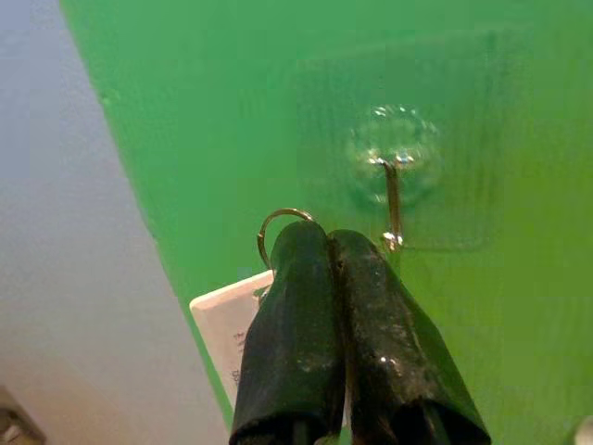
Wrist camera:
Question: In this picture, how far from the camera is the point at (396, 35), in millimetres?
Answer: 94

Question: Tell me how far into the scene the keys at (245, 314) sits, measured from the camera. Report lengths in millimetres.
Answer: 122

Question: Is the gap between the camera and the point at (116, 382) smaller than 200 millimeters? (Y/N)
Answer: N

